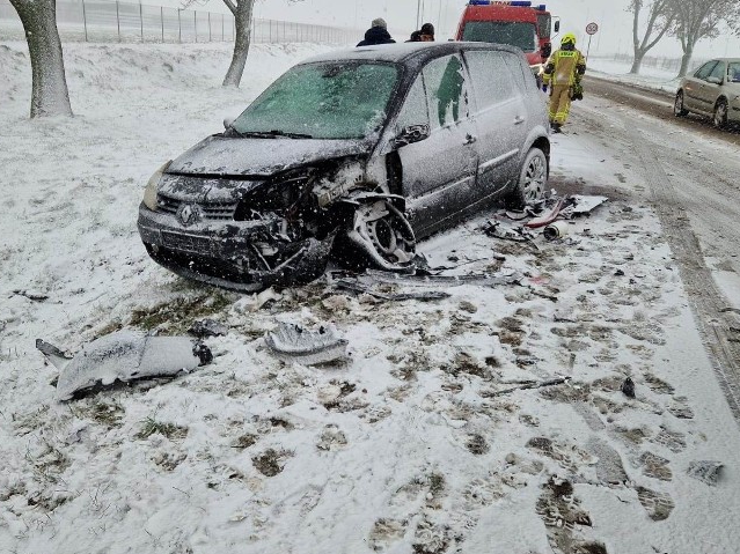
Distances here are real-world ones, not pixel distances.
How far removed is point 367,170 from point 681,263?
288 centimetres

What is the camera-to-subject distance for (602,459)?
2558 millimetres

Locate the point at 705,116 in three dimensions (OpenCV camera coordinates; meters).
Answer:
(7.77, -3.75, 12.98)

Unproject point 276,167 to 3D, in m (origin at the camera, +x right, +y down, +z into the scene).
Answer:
(-0.64, -0.75, 3.68)

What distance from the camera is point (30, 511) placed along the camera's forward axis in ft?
7.59

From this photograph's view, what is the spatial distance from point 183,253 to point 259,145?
100 centimetres

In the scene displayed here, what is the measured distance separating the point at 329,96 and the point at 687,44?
39080 millimetres

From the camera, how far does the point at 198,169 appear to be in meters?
3.90

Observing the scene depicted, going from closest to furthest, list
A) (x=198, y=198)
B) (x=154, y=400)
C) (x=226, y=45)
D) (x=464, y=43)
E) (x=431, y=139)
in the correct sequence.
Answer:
(x=154, y=400) < (x=198, y=198) < (x=431, y=139) < (x=464, y=43) < (x=226, y=45)

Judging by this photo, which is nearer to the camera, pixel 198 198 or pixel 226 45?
pixel 198 198

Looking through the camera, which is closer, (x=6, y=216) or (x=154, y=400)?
(x=154, y=400)

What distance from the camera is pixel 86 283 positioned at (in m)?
4.68

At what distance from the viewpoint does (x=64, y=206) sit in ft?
20.2

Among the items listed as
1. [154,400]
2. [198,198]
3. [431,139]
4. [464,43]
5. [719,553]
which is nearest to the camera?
[719,553]

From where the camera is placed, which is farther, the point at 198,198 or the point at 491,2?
the point at 491,2

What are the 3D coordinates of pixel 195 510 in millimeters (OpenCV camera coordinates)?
(-718, 955, 2269)

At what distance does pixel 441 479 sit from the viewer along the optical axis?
7.93 feet

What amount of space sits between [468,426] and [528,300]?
1.58 m

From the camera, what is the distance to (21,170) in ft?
23.3

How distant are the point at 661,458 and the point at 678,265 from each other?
2709mm

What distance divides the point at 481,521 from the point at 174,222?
108 inches

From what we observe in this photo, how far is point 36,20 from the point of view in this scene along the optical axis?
384 inches

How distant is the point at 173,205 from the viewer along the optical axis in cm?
392
